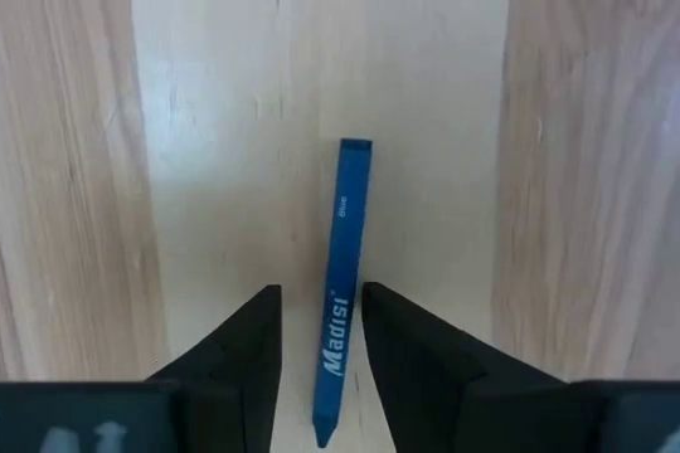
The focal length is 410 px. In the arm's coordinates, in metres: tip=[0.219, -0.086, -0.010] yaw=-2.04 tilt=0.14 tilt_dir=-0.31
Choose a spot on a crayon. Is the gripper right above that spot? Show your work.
Crayon: pixel (338, 288)
Spot straight below the gripper: (320, 301)
Offset right in the picture ≈ 0.005 m
Offset up in the picture ≈ 0.006 m
Picture right, in the arm's axes = (cos(yaw), sin(yaw)) = (cos(-2.04), sin(-2.04)) = (-0.452, -0.892)
Picture up, in the arm's axes = (-sin(yaw), cos(yaw)) = (0.892, -0.452)
Move = offset right × picture right + offset up × picture up = 0.005 × (-0.452, -0.892) + 0.006 × (0.892, -0.452) = (0.003, -0.007) m
Target = tip + move = (0.219, -0.086) + (0.003, -0.007) = (0.222, -0.093) m
Length of the move = √(0.003² + (-0.007)²) = 0.008 m
Lined up (within 0.02 m)? 0.008 < 0.02, so yes
